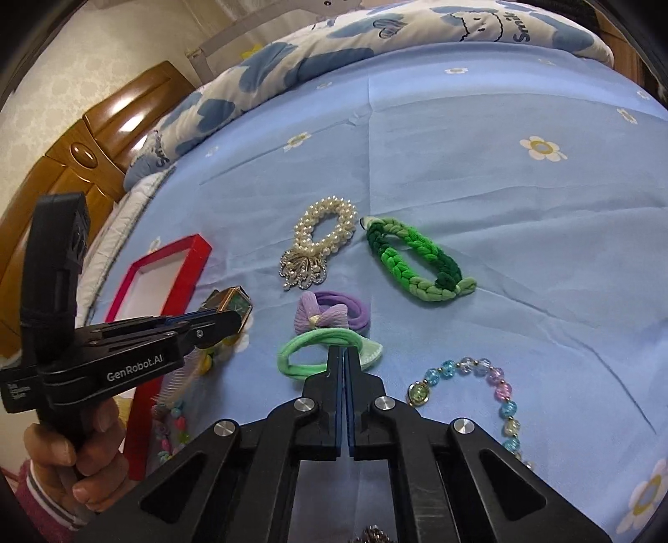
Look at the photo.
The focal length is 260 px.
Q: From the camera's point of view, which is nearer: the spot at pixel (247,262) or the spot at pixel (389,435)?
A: The spot at pixel (389,435).
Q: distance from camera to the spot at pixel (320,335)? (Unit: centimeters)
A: 13.2 cm.
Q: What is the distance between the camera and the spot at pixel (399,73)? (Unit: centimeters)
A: 38.5 cm.
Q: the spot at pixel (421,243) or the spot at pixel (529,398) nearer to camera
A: The spot at pixel (529,398).
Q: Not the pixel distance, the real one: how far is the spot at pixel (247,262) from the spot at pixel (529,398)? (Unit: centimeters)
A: 24.6 cm.
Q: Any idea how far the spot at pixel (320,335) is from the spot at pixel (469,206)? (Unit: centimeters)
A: 14.2 cm.
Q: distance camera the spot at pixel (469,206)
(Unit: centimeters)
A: 16.9 cm.
